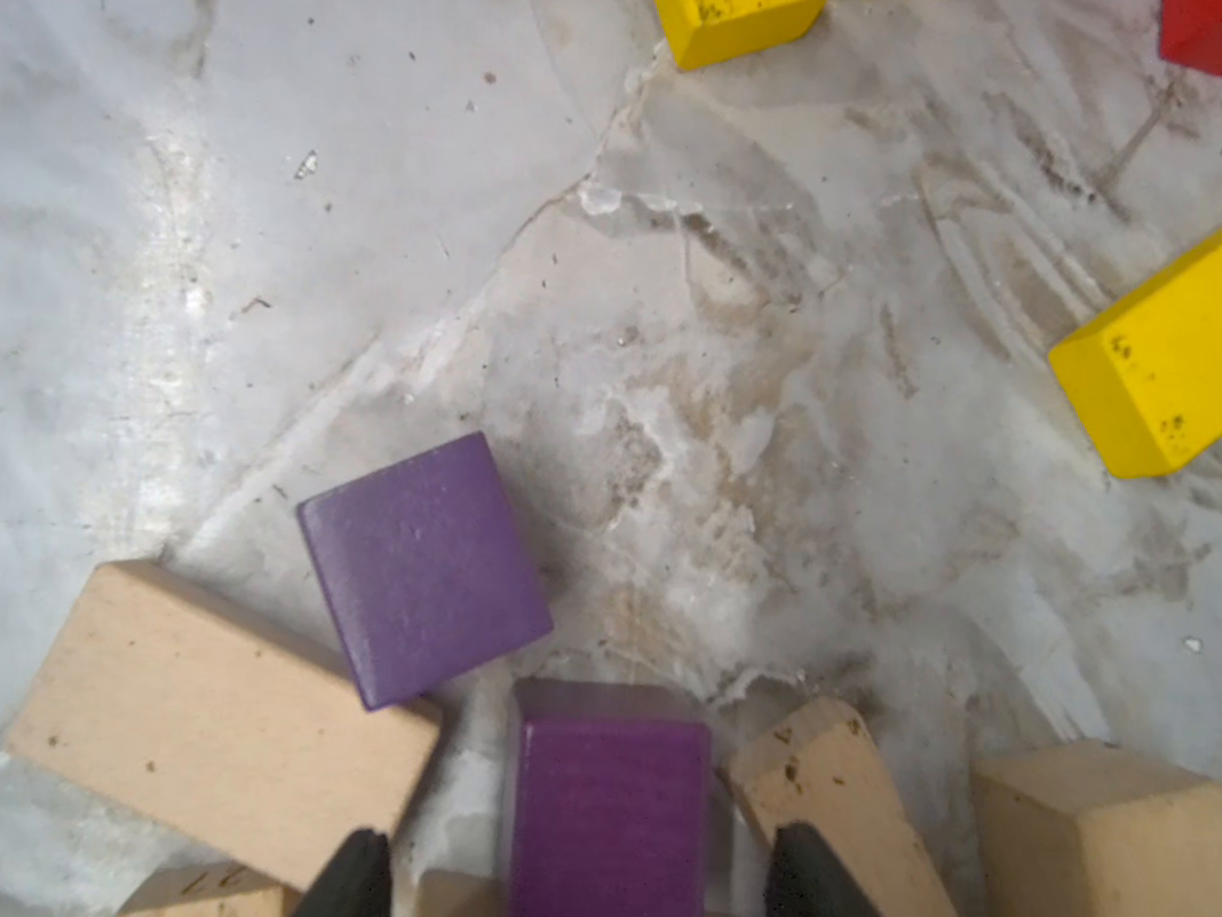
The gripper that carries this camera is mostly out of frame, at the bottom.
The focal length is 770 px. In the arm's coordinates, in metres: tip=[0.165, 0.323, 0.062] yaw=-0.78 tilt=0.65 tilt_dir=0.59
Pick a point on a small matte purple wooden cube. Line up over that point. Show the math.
Small matte purple wooden cube: pixel (609, 823)
Where the gripper would land: (570, 824)
Offset right in the picture ≈ 0.006 m
Offset up in the picture ≈ 0.000 m
Picture right, in the arm's axes = (cos(yaw), sin(yaw)) = (cos(-0.78), sin(-0.78)) = (0.711, -0.703)
Picture up, in the arm's axes = (-sin(yaw), cos(yaw)) = (0.703, 0.711)
Move = offset right * picture right + offset up * picture up = 0.006 * (0.711, -0.703) + 0.000 * (0.703, 0.711) = (0.004, -0.004) m
New position = tip + move = (0.165, 0.323) + (0.004, -0.004) = (0.169, 0.319) m
Length of the move = sqrt(0.004^2 + (-0.004)^2) = 0.006 m
Lined up before moving (within 0.02 m)? 0.006 < 0.02, so yes
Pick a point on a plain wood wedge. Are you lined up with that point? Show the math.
Plain wood wedge: pixel (844, 797)
Where the gripper would land: (570, 824)
Offset right in the picture ≈ 0.050 m
Offset up in the picture ≈ -0.001 m
Picture right, in the arm's axes = (cos(yaw), sin(yaw)) = (cos(-0.78), sin(-0.78)) = (0.711, -0.703)
Picture up, in the arm's axes = (-sin(yaw), cos(yaw)) = (0.703, 0.711)
Move = offset right * picture right + offset up * picture up = 0.050 * (0.711, -0.703) + (-0.001) * (0.703, 0.711) = (0.035, -0.036) m
New position = tip + move = (0.165, 0.323) + (0.035, -0.036) = (0.200, 0.287) m
Length of the move = sqrt(0.035^2 + (-0.036)^2) = 0.050 m
Lined up (within 0.02 m)? 0.050 >= 0.02, so no
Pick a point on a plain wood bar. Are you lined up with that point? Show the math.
Plain wood bar: pixel (215, 710)
Where the gripper would land: (570, 824)
Offset right in the picture ≈ -0.054 m
Offset up in the picture ≈ 0.014 m
Picture right, in the arm's axes = (cos(yaw), sin(yaw)) = (cos(-0.78), sin(-0.78)) = (0.711, -0.703)
Picture up, in the arm's axes = (-sin(yaw), cos(yaw)) = (0.703, 0.711)
Move = offset right * picture right + offset up * picture up = -0.054 * (0.711, -0.703) + 0.014 * (0.703, 0.711) = (-0.029, 0.048) m
New position = tip + move = (0.165, 0.323) + (-0.029, 0.048) = (0.136, 0.371) m
Length of the move = sqrt((-0.029)^2 + 0.048^2) = 0.056 m
Lined up (within 0.02 m)? 0.056 >= 0.02, so no
